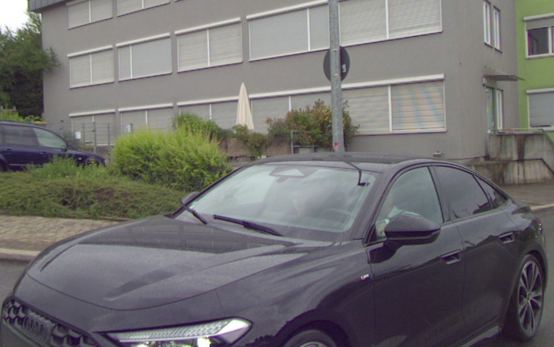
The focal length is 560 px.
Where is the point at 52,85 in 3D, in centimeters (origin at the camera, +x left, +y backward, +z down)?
(1287, -3060, -482)

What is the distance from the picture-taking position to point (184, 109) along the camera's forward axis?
25696 mm

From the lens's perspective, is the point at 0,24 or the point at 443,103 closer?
the point at 443,103

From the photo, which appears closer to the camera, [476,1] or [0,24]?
[476,1]

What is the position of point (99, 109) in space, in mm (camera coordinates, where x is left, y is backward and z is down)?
(9324, -28495, -3198)

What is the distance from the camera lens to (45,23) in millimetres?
30657

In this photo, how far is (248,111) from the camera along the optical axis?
2152 cm

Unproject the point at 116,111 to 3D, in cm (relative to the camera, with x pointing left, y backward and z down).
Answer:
(818, -2794, -302)

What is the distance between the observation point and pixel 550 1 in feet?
89.8

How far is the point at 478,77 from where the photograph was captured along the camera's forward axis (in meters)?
21.2

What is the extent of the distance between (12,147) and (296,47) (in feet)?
44.8

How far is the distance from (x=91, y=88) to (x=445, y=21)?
58.4 feet

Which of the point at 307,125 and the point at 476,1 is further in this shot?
the point at 476,1

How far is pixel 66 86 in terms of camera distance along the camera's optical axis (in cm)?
2992

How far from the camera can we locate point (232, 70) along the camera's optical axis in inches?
949

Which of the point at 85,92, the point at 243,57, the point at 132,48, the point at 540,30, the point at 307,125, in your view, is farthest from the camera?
the point at 540,30

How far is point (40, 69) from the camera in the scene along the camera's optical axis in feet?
104

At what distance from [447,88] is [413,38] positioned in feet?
6.56

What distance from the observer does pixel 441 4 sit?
65.0 feet

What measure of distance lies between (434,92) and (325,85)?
389 cm

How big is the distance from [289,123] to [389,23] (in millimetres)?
5360

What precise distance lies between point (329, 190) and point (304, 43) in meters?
18.3

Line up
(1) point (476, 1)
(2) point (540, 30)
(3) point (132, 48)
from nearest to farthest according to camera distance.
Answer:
(1) point (476, 1) → (3) point (132, 48) → (2) point (540, 30)
